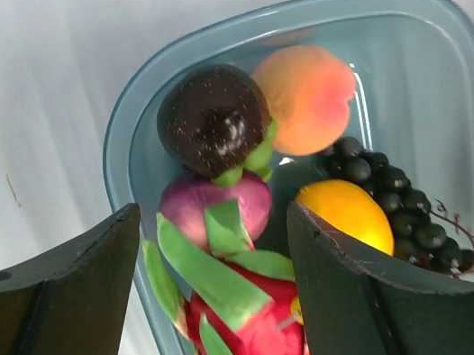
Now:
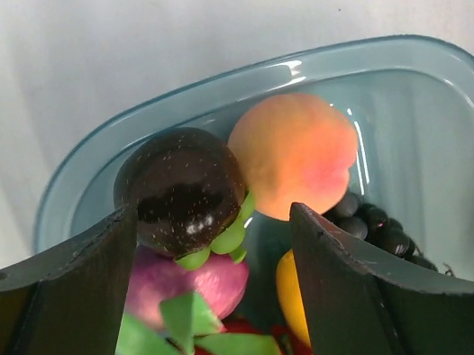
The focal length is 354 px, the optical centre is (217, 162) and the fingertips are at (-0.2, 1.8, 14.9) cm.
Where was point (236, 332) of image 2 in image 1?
[264, 249]
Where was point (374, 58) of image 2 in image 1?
[370, 4]
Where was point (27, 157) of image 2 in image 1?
[76, 102]
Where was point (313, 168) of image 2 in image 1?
[319, 98]
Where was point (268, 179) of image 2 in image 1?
[282, 110]
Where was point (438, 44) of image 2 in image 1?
out of view
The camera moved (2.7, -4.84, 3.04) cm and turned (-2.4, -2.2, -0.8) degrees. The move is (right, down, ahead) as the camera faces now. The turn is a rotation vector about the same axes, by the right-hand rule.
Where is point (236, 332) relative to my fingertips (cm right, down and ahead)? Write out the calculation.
In image 1: (264, 249)
Lens distortion: small
Corrected for the turn = (264, 249) rotated by (2.4, 2.2, 0.8) degrees = (276, 235)
Parallax in y = 235 - 332 = -97 px
Pixels from centre = 235 - 162 = 73 px
Depth = (focal length × move down - pixels from centre × move ahead) / parallax = (354 × (-4.84) - 73 × 3.04) / (-97) = (-1713.36 - 221.92) / (-97) = -1935.28 / (-97) = 20.0 cm
Right of the camera = (x - centre x) × depth / focal length = (236 - 217) × 20.0 / 354 = 1.1 cm
Down from the camera = (y - centre y) × depth / focal length = (332 - 162) × 20.0 / 354 = 9.6 cm
From the fingertips = (right, down, depth) - fingertips = (1.1, 9.6, 20.0) - (-0.2, 1.8, 14.9) = (1.3, 7.8, 5.1) cm
Is that point where the fingertips would close? no
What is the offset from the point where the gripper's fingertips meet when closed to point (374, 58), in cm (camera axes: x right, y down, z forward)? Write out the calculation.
In image 1: (370, 4)
Lens distortion: small
Corrected for the turn = (370, 4) rotated by (2.4, 2.2, 0.8) degrees = (392, -15)
Parallax in y = -15 - 58 = -73 px
Pixels from centre = -15 - 162 = -177 px
Depth = (focal length × move down - pixels from centre × move ahead) / parallax = (354 × (-4.84) - (-177) × 3.04) / (-73) = (-1713.36 - (-538.08)) / (-73) = -1175.28 / (-73) = 16.1 cm
Right of the camera = (x - centre x) × depth / focal length = (374 - 217) × 16.1 / 354 = 7.1 cm
Down from the camera = (y - centre y) × depth / focal length = (58 - 162) × 16.1 / 354 = -4.7 cm
From the fingertips = (right, down, depth) - fingertips = (7.1, -4.7, 16.1) - (-0.2, 1.8, 14.9) = (7.3, -6.5, 1.2) cm
Is that point where the fingertips would close? no
